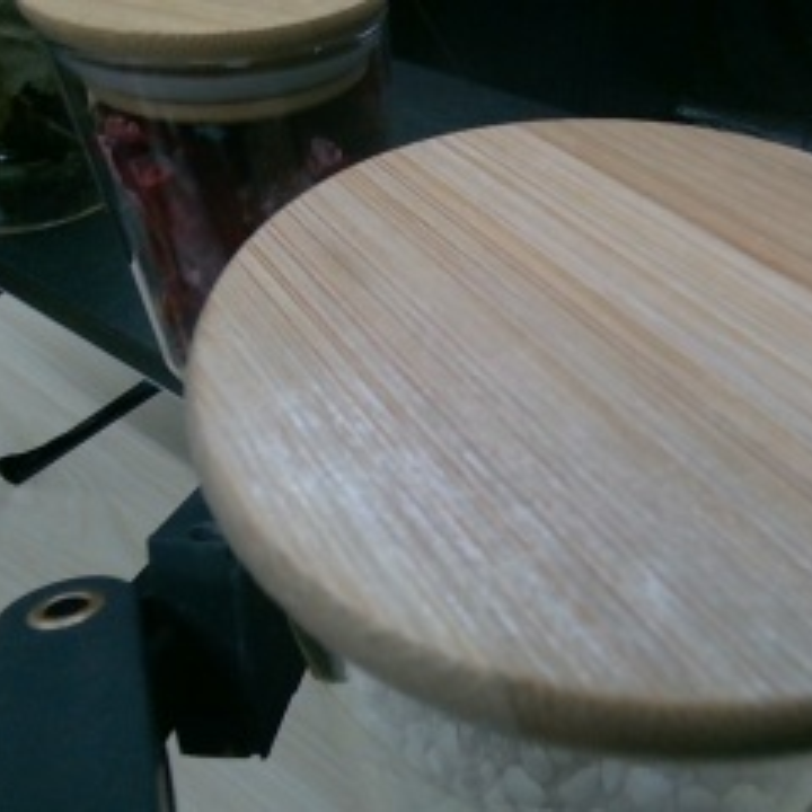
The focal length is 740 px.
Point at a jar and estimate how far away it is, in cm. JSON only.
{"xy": [228, 93], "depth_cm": 12.7}
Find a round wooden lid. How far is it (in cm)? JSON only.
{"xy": [654, 438], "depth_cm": 6.4}
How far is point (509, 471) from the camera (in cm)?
6.1
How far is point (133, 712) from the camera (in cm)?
6.1
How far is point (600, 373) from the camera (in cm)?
6.9
